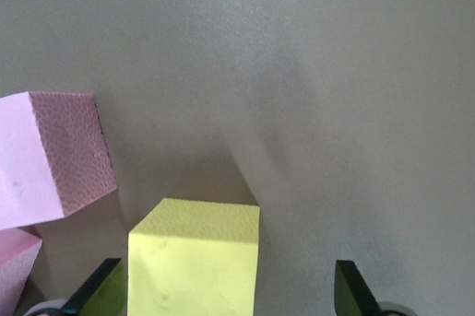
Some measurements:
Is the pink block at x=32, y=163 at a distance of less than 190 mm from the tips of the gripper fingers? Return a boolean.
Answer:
True
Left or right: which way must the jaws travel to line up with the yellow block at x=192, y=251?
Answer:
Relative to the end effector, the yellow block at x=192, y=251 falls on the left.
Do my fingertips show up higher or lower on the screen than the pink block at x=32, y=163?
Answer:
The fingertips are lower in the picture.
